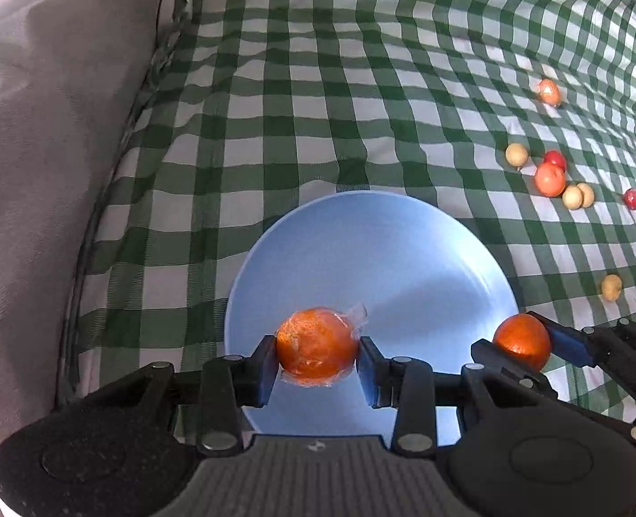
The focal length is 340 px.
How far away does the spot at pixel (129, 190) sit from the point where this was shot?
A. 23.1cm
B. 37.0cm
A

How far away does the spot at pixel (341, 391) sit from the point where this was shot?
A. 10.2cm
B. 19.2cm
B

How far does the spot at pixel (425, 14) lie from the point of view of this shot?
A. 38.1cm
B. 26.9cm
A

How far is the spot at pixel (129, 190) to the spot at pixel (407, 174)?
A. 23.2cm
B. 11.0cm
A

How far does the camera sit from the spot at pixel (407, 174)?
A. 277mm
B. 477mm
A

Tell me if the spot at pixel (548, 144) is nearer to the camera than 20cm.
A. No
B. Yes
A

